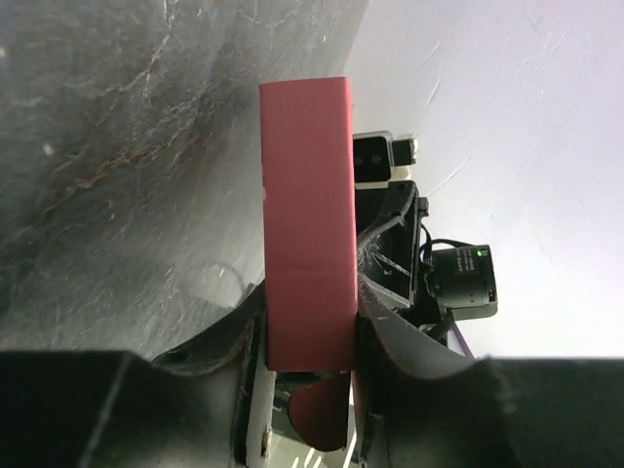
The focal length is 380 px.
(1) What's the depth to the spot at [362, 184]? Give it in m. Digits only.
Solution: 0.351
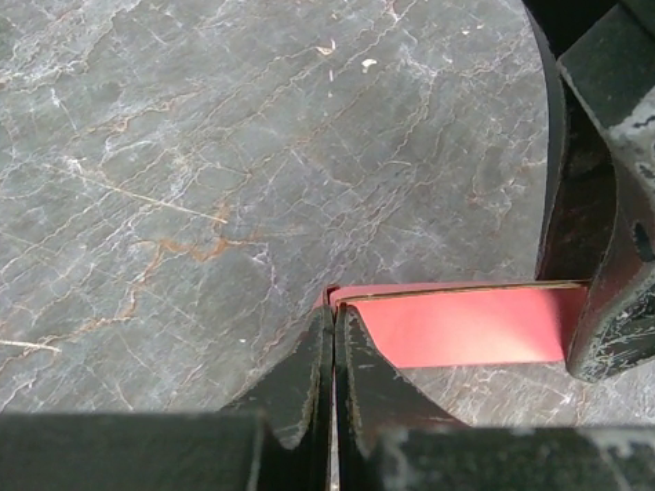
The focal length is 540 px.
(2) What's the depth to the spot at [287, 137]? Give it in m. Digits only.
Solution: 0.276
